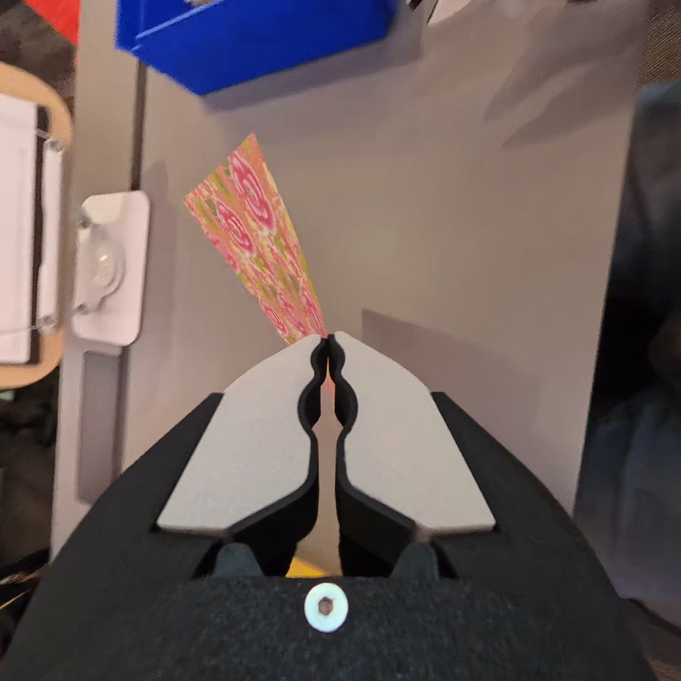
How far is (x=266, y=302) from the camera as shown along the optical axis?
146mm

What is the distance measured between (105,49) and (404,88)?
20.53 inches

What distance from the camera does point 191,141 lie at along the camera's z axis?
1.605 ft

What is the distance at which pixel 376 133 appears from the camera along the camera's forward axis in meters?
0.379

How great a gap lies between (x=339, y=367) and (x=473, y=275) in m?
0.265

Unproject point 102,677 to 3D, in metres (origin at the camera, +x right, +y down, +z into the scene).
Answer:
(-0.029, 0.041, 0.039)

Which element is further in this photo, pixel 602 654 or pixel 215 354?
pixel 215 354

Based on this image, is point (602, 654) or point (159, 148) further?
point (159, 148)

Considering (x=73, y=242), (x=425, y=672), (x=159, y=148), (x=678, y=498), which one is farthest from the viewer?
(x=73, y=242)

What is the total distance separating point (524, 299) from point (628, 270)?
0.171 metres

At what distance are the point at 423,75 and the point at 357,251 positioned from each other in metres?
0.175

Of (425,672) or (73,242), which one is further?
(73,242)

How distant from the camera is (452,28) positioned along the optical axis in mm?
352

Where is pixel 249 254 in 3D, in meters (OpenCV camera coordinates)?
(-0.035, -0.032, 0.135)

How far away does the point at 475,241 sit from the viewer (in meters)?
0.333

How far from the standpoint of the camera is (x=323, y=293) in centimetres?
39.6

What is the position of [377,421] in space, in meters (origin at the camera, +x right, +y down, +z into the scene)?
(0.009, 0.020, 0.085)

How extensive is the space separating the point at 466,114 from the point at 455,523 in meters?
0.381

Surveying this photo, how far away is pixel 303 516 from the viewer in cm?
6.9

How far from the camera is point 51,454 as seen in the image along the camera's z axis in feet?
5.856

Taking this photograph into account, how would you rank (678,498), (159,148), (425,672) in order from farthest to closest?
1. (159,148)
2. (678,498)
3. (425,672)

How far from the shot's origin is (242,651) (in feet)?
0.137

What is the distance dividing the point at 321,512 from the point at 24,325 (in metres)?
0.393
